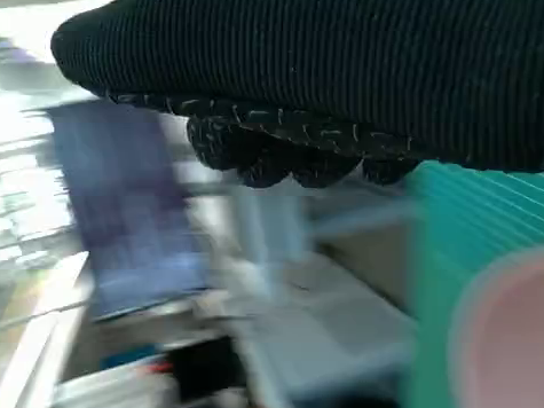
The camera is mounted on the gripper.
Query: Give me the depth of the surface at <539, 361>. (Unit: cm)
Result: Approximately 24.5 cm.
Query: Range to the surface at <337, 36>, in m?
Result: Approximately 0.059 m.
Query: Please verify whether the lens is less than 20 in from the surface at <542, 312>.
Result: Yep.
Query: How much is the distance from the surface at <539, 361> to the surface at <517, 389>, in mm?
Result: Approximately 21 mm.
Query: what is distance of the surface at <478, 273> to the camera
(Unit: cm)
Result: Approximately 40.6 cm.
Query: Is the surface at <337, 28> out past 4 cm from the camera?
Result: Yep.
